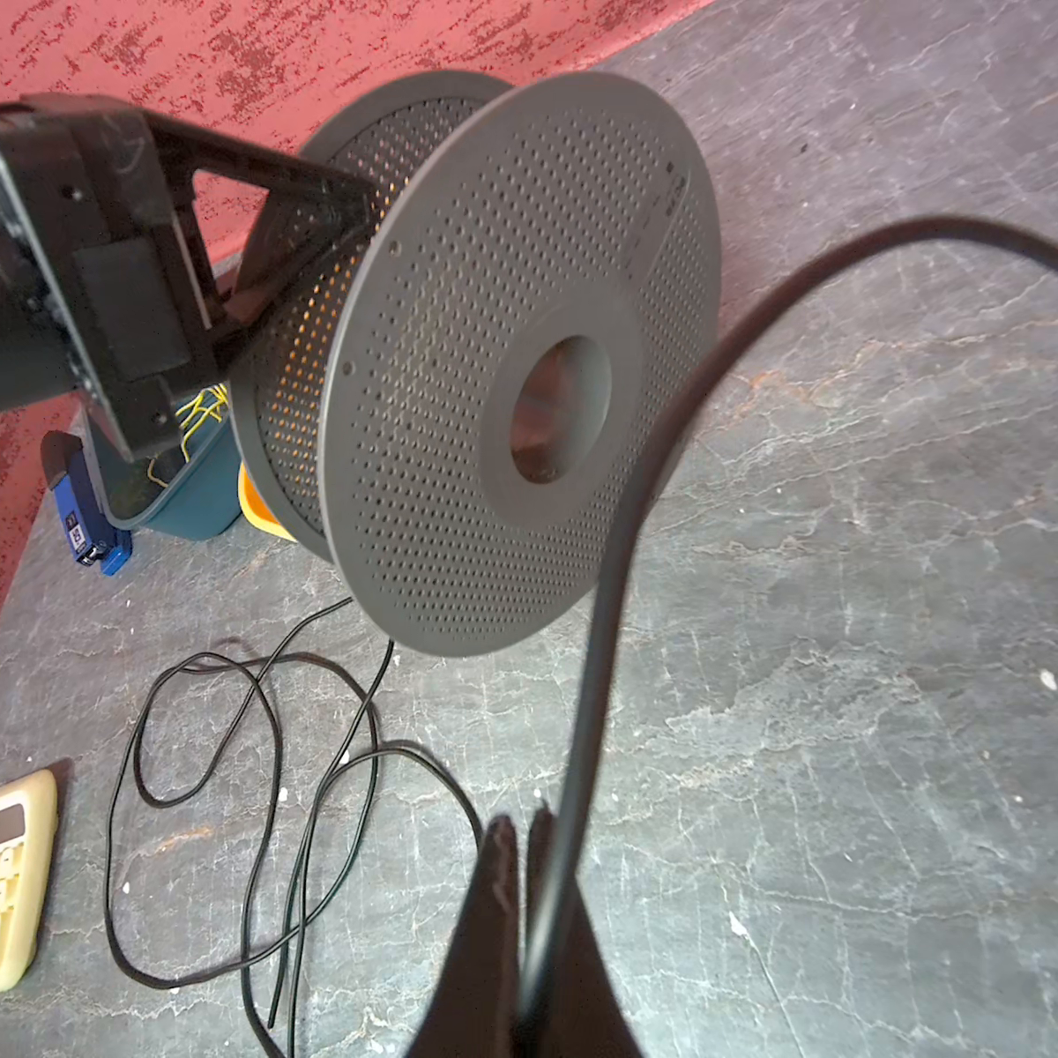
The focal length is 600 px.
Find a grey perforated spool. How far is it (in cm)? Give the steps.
Position in the image: (549, 233)
Endpoints: (376, 622), (645, 88)
Span in pixels = sqrt((645 - 376)^2 + (622 - 88)^2) = 598 px
Physical span ≈ 17.8 cm
Depth = focal length * physical span / span in pixels = 600 * 17.8 / 598 = 17.9 cm
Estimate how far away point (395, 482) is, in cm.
17.9
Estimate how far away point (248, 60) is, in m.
0.497
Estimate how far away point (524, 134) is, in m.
0.160
